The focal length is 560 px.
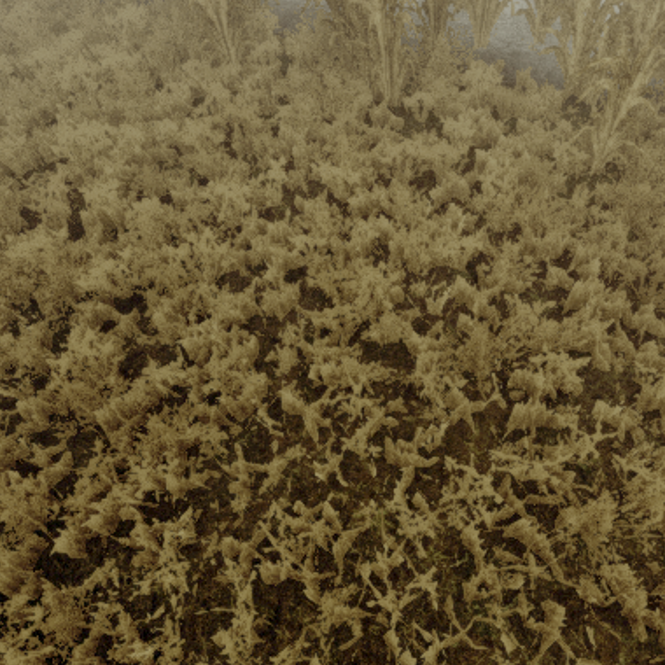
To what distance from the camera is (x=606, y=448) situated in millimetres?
4815

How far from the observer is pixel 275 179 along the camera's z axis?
6.22 meters

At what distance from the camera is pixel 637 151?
18.4 ft

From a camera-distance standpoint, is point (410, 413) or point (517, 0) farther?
point (517, 0)

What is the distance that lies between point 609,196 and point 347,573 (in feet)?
14.1

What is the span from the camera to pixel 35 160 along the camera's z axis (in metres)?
7.42

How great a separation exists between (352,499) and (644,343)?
2.92 m

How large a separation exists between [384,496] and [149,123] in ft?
17.9

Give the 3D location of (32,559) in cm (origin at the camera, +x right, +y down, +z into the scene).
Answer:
(-244, 179, 491)

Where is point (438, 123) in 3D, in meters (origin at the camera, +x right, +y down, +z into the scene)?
(1.39, -2.76, 6.99)

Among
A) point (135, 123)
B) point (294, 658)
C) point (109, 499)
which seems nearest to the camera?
point (294, 658)

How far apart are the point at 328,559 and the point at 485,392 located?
1934mm

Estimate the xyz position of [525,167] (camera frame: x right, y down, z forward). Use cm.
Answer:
(212, -183, 588)

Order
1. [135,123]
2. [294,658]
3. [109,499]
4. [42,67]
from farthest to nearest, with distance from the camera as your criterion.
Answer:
1. [42,67]
2. [135,123]
3. [109,499]
4. [294,658]

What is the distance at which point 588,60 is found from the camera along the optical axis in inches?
256

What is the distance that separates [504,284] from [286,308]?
2221mm

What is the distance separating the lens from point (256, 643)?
449 cm

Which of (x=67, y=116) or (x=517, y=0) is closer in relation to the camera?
(x=67, y=116)

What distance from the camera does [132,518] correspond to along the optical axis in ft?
15.6

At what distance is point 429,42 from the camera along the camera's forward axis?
713cm

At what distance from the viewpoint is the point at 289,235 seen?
6.16 meters

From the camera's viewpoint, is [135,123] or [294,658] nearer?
[294,658]

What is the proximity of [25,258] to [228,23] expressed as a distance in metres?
4.10
